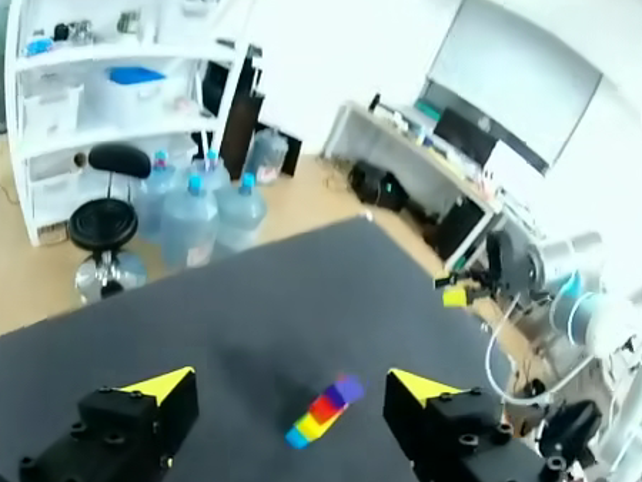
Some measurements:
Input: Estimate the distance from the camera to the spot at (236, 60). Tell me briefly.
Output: Roughly 1.30 m from the viewpoint.
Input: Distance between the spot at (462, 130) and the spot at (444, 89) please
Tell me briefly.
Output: I get 0.68 m.
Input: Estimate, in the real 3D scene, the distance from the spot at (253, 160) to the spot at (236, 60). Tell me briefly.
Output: 0.92 m or so.
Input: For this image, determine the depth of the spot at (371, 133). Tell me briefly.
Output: It's roughly 3.20 m from the lens.
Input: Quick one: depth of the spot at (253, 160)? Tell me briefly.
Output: Close to 2.16 m.
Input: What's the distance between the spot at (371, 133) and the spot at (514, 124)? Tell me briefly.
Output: Estimated: 1.59 m.
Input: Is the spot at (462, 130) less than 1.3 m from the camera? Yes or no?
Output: no
